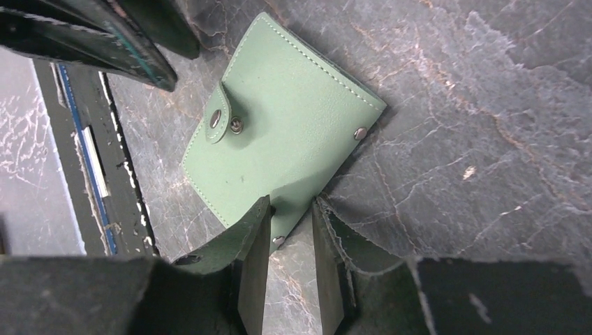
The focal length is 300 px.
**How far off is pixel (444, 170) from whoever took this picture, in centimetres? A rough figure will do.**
12 cm

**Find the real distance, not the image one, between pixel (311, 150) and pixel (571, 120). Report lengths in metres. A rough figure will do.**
0.09 m

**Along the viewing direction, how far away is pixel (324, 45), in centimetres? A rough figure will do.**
15 cm

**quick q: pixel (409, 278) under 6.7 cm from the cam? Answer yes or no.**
yes

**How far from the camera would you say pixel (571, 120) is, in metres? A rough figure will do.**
0.10 m

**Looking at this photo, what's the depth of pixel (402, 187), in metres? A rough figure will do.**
0.13 m

